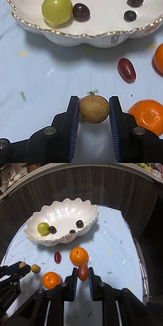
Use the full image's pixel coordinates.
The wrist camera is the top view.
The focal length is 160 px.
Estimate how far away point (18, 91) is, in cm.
19.0
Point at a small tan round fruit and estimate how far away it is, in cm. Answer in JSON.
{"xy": [94, 108], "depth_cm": 10.4}
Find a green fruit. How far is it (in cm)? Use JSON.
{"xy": [56, 9], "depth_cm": 21.6}
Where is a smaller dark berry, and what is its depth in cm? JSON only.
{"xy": [130, 15], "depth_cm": 24.4}
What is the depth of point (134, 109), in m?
0.155
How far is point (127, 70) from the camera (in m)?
0.197
